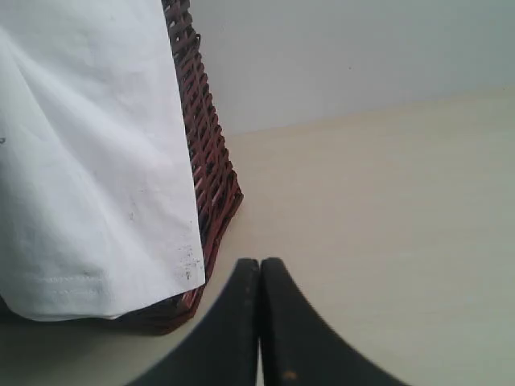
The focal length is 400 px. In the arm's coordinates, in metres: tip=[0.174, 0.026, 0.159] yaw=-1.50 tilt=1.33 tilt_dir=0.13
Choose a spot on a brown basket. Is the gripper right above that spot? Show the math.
Brown basket: pixel (217, 189)
Going straight down, the gripper lands: below the image
Gap right in the image ≈ -0.080 m
Gap up in the image ≈ 0.284 m
Image right, in the arm's axes = (cos(yaw), sin(yaw)) = (cos(-1.50), sin(-1.50)) = (0.071, -0.997)
Image up, in the arm's axes = (-sin(yaw), cos(yaw)) = (0.997, 0.071)
Move = gap right × image right + gap up × image up = -0.080 × (0.071, -0.997) + 0.284 × (0.997, 0.071) = (0.277, 0.100) m
New position = tip + move = (0.174, 0.026) + (0.277, 0.100) = (0.451, 0.126) m
Length of the move = √(0.277² + 0.100²) = 0.294 m
Lined up (within 0.02 m)? 0.294 ≥ 0.02, so no
